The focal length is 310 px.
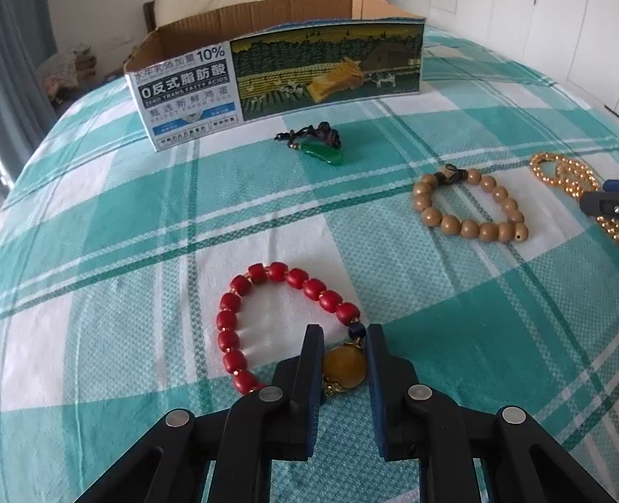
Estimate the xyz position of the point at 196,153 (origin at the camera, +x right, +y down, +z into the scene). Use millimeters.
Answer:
(-95, -80, 234)

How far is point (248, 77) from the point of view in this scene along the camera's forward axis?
224 mm

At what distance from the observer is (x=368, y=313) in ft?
0.442

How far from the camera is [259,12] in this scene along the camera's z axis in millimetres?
320

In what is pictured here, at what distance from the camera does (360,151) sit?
0.215m

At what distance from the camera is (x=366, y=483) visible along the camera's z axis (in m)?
0.088

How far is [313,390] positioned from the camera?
8.0 cm

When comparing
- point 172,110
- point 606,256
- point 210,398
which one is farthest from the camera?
point 172,110

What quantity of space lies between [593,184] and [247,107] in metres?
0.317

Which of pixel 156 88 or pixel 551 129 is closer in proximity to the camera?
pixel 156 88

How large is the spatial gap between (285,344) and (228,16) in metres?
0.410

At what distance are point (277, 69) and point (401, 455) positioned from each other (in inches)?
10.46

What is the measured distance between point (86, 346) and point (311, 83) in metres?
0.261

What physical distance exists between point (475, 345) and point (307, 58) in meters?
0.245

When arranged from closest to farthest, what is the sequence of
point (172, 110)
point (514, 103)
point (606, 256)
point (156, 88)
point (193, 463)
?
point (193, 463), point (606, 256), point (156, 88), point (172, 110), point (514, 103)

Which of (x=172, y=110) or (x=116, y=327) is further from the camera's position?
(x=172, y=110)

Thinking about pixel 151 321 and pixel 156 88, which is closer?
pixel 151 321

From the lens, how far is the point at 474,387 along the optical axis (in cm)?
10.7

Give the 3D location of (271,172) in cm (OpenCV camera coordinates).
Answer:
(-2.6, -5.4, 20.6)

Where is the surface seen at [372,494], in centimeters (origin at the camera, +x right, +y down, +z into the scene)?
(2.0, 8.9, 8.5)

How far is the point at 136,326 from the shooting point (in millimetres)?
138

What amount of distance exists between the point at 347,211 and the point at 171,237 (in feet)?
0.353

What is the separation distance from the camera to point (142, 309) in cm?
14.4
